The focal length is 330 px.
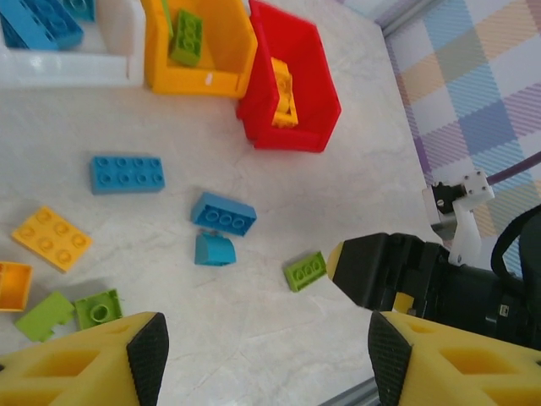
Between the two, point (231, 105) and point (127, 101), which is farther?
point (231, 105)

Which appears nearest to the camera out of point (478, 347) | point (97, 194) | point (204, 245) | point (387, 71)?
point (478, 347)

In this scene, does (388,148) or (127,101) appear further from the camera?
(388,148)

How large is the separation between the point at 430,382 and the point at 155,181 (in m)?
0.30

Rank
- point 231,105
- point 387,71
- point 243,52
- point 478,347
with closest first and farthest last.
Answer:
1. point 478,347
2. point 243,52
3. point 231,105
4. point 387,71

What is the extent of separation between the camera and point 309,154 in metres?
0.51

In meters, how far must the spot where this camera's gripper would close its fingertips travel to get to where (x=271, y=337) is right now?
0.31

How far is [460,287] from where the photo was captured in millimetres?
237

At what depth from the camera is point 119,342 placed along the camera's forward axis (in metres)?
0.07

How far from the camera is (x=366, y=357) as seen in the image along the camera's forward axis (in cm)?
45.6

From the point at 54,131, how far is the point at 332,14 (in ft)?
1.96

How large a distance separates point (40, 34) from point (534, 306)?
1.337 ft

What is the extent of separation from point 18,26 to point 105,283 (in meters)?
0.23

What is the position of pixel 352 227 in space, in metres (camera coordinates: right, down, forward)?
(0.135, 0.037, 0.518)

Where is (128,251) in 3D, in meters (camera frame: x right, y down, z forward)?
(-0.129, 0.044, 0.309)

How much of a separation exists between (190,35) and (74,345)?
403mm

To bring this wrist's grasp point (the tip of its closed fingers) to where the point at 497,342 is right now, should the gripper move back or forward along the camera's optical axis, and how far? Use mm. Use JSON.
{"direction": "back", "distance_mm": 24}

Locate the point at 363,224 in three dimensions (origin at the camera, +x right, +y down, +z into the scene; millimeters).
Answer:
(159, 33, 538)

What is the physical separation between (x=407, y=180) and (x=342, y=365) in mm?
394

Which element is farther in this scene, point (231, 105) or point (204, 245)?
point (231, 105)

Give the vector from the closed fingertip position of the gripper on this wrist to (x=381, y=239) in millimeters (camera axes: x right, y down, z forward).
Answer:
(89, -8, 163)

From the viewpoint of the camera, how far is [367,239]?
0.868ft

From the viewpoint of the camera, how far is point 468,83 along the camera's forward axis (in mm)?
712

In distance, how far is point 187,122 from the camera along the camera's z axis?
38.9 cm

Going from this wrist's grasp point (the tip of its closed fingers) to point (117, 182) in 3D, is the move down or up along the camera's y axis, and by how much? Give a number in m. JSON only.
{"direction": "up", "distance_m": 0.055}

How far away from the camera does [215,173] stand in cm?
39.3

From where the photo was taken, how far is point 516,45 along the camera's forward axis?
647 mm
